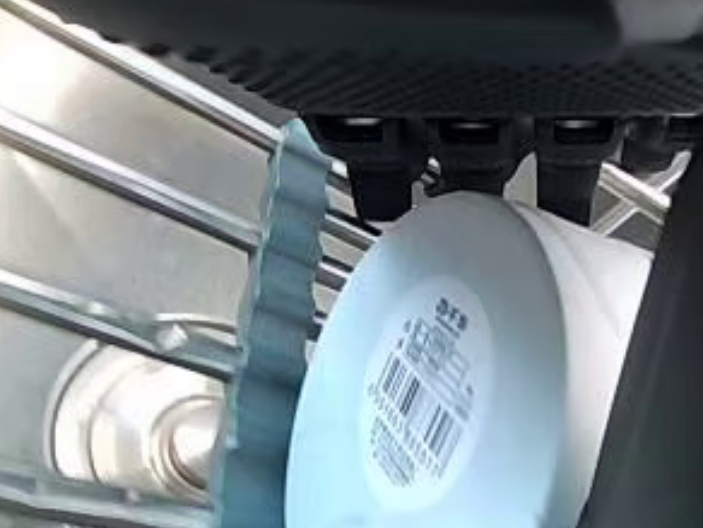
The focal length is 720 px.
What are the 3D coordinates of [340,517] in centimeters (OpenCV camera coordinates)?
(-0.2, 3.9, 11.0)

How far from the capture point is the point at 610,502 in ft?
0.204

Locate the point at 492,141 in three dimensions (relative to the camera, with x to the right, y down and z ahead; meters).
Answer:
(0.023, -0.020, 0.116)

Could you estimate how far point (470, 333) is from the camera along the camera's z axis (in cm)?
10.0

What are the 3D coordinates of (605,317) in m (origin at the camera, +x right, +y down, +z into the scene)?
(0.033, 0.007, 0.088)

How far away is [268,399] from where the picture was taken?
14.3cm

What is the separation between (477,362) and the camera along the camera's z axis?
0.097 metres

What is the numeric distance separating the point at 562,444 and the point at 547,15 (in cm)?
5.0

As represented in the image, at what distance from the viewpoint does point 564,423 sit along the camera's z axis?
0.081 meters

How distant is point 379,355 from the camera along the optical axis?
117mm

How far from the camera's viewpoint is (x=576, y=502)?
8.0 cm

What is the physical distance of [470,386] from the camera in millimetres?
96

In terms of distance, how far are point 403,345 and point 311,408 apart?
0.024 m

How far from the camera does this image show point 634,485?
0.058 metres
